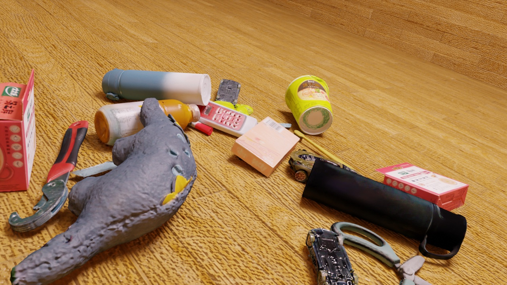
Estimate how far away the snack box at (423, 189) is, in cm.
67.2
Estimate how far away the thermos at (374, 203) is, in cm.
57.2
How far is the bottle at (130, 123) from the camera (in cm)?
65.1
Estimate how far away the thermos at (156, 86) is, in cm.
74.6
